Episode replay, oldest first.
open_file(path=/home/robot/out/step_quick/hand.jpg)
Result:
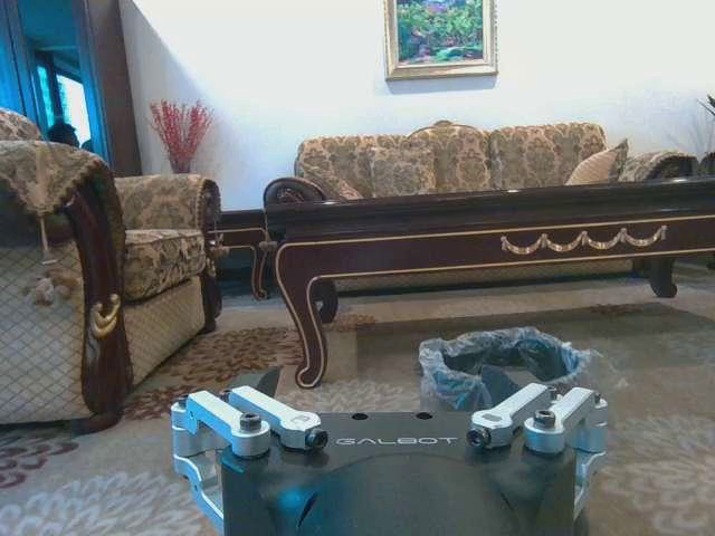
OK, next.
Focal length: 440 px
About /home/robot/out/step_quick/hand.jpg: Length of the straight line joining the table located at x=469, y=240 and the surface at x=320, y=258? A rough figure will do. 0.4 meters
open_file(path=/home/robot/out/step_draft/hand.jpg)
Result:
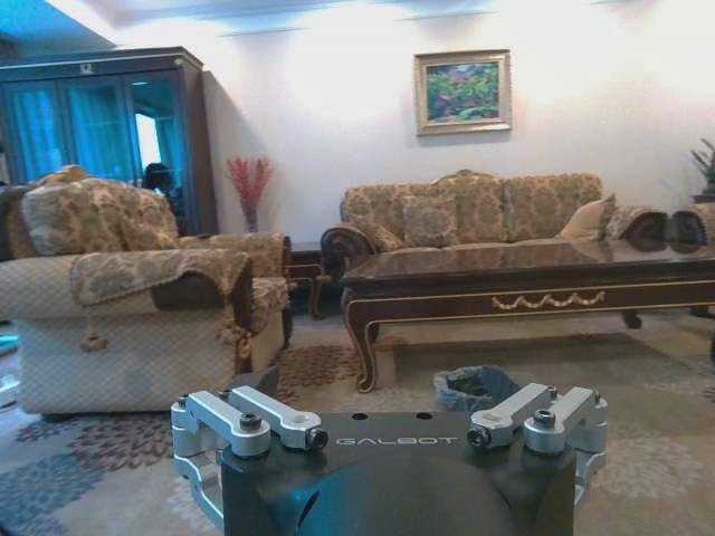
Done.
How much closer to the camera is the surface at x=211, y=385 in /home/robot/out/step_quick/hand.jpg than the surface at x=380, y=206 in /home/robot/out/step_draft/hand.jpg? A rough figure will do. 2.2 meters
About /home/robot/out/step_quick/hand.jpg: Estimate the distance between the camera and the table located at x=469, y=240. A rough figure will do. 1.2 meters
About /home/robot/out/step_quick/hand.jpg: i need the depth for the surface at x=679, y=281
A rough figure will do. 2.3 meters
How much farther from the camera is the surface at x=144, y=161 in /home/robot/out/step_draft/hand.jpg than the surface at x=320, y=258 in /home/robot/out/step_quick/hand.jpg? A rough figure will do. 2.3 meters
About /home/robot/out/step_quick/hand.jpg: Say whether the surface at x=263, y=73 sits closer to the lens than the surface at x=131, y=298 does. no
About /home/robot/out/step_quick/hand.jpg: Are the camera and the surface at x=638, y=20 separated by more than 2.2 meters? yes
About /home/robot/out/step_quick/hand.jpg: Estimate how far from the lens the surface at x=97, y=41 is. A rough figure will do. 2.7 meters
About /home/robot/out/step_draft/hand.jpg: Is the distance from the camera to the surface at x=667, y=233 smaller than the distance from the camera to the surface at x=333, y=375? no
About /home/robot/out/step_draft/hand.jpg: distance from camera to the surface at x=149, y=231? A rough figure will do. 2.1 meters
